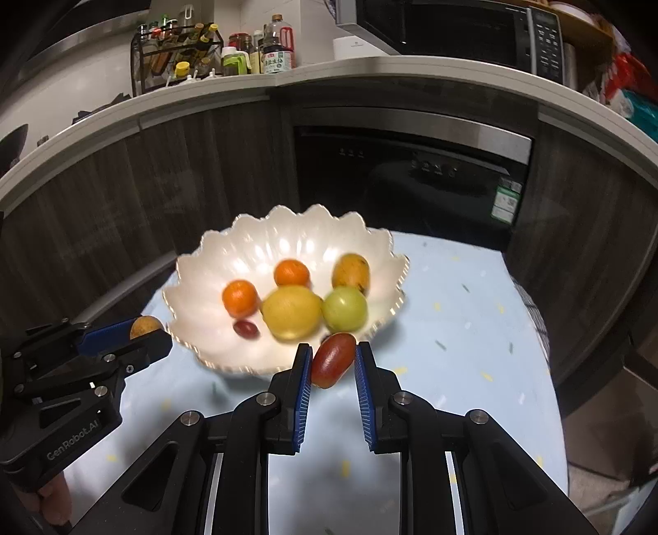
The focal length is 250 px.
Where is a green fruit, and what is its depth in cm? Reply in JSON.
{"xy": [344, 307], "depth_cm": 25.4}
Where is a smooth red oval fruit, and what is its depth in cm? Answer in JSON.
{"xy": [337, 352], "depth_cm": 11.4}
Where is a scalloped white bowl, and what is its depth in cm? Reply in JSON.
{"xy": [247, 251], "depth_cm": 36.0}
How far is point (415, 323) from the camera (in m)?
0.288
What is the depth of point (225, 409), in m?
0.211
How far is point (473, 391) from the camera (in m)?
0.210
